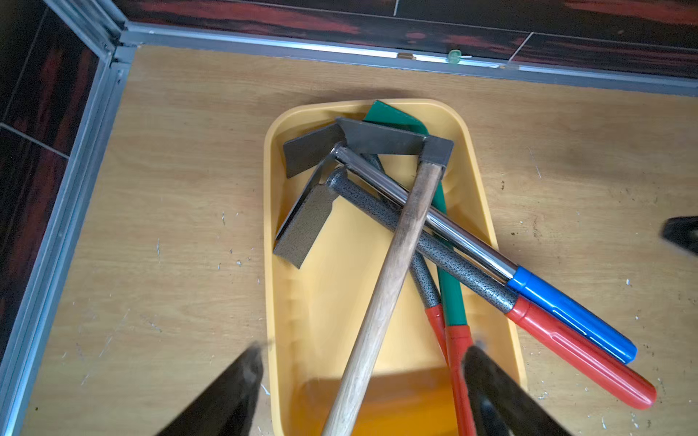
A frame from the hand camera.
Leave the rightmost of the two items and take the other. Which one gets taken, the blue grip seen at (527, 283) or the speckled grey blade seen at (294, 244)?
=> the speckled grey blade
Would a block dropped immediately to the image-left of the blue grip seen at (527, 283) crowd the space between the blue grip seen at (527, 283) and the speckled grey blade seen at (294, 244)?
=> yes
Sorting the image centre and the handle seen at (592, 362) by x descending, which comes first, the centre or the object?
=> the object
